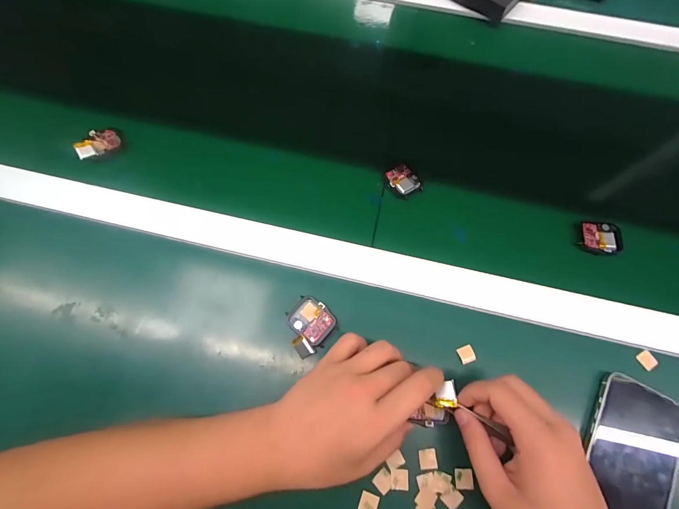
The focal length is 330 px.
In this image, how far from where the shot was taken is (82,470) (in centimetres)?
24.1

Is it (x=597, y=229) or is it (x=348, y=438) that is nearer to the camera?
(x=348, y=438)

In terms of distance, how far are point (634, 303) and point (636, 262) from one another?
0.205ft

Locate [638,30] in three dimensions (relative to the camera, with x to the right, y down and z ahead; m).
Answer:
(0.454, -0.341, 0.511)

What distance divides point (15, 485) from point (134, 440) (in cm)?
7.3

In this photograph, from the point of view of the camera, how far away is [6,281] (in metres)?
0.449

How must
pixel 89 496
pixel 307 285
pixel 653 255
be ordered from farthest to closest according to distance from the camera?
pixel 307 285, pixel 653 255, pixel 89 496

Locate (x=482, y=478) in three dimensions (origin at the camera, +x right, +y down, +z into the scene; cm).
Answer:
(10.7, 16.9, 25.2)

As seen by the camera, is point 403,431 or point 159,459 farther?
point 403,431

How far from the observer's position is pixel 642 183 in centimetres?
74.5

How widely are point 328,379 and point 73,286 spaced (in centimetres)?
50.4

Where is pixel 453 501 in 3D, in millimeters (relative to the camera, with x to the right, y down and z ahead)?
(98, 214, 291)

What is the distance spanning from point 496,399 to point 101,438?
0.309 meters

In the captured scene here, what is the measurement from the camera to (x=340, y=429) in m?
0.247

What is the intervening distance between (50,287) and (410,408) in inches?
22.72

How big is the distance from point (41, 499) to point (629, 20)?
878mm

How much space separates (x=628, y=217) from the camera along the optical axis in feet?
2.583

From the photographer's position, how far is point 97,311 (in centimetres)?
32.8

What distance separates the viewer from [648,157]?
722mm

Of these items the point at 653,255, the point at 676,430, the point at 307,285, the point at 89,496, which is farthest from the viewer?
the point at 307,285

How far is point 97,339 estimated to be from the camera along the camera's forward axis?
329mm

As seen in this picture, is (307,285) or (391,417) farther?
(307,285)

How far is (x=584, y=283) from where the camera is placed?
570 mm
